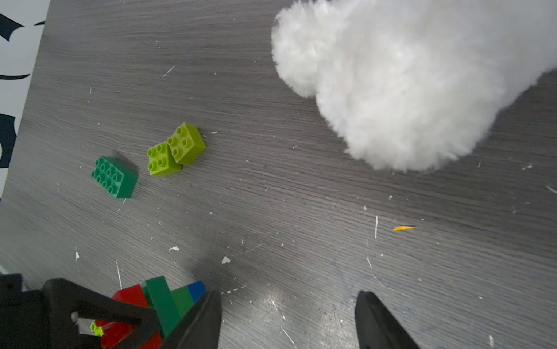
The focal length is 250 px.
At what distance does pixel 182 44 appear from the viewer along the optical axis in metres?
0.328

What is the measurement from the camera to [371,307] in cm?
8.2

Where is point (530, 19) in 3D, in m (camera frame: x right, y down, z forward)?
(0.099, -0.057, 0.088)

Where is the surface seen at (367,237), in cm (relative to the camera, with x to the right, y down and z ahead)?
(7.3, 4.7, 19.7)

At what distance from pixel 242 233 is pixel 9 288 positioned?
0.512 feet

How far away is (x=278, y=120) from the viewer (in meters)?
0.247

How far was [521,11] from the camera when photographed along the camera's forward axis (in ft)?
0.287

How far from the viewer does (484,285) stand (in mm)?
159

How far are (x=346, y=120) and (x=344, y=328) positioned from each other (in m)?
0.177

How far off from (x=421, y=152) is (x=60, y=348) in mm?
197

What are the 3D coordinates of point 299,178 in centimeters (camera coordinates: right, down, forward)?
(2.0, 0.3, 23.0)

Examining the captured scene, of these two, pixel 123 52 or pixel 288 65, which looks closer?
pixel 288 65

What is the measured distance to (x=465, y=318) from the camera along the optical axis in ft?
0.533

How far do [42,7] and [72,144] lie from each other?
0.374m

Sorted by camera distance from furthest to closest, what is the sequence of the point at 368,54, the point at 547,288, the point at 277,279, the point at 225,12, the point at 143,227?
the point at 143,227 → the point at 225,12 → the point at 277,279 → the point at 547,288 → the point at 368,54

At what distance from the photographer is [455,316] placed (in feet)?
0.542

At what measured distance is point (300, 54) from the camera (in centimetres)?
16.7

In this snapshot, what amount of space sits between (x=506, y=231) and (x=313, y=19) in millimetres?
186

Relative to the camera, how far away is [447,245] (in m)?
0.170

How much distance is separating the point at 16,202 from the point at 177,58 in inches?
18.57

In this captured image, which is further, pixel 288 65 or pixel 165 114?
pixel 165 114

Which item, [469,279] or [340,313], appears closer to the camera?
[469,279]

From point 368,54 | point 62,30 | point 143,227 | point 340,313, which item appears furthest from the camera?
point 62,30
